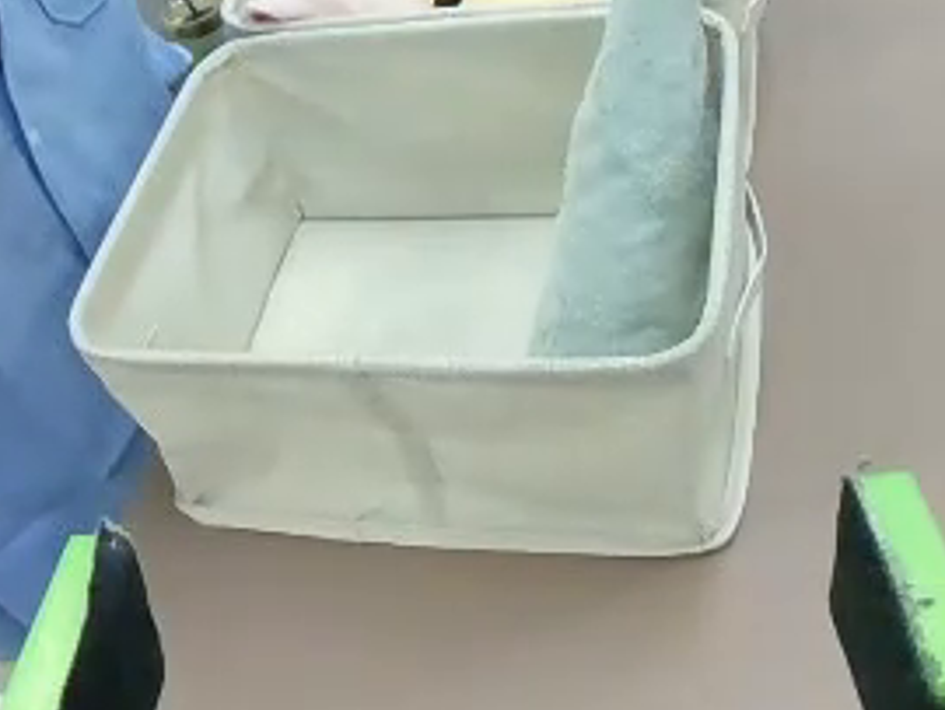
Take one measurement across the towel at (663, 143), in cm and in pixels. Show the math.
Real span ≈ 6.2 cm
Opposite edges: (577, 127), (714, 153)
Span in pixels = sqrt((714 - 577)^2 + (153 - 127)^2) = 139 px
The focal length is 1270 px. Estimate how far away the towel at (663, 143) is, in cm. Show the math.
Distance from the camera = focal length * real span / span in pixels = 1270 * 6.2 / 139 = 56.6 cm
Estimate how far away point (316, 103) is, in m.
0.69
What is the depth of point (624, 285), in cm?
53.6
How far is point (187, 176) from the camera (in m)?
0.65
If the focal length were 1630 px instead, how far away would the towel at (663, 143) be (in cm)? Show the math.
Distance from the camera = focal length * real span / span in pixels = 1630 * 6.2 / 139 = 72.7 cm
